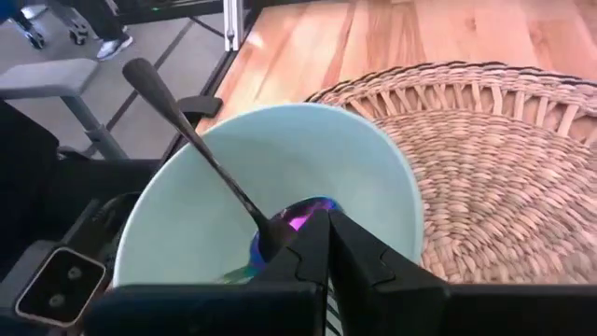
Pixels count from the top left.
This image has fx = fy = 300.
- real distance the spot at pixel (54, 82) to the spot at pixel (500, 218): 61.0 cm
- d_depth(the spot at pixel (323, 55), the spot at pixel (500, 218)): 16.0 cm
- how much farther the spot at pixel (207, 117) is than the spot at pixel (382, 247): 25.0 cm
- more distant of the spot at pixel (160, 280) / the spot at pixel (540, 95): the spot at pixel (540, 95)
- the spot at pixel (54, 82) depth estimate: 47.2 cm
